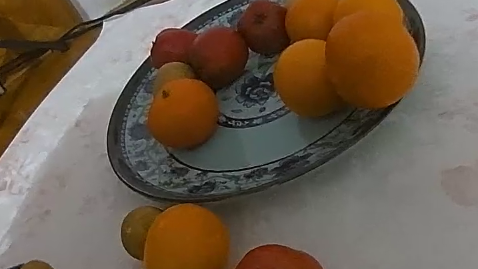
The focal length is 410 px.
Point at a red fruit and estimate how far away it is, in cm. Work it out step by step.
Position in the image: (218, 52)
Opposite edges: (195, 72), (242, 38)
Size in the image = √((242 − 195)² + (72 − 38)²) = 58 px
Physical size ≈ 3.0 cm
Depth = focal length × physical size ÷ size in the image = 410 × 3.0 ÷ 58 = 21.2 cm
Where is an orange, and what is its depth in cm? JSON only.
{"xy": [370, 55], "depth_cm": 13.2}
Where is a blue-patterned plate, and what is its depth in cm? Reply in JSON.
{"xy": [263, 145], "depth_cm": 18.4}
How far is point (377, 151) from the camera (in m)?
0.17
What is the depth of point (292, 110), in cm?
17.6
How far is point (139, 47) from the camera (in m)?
0.32
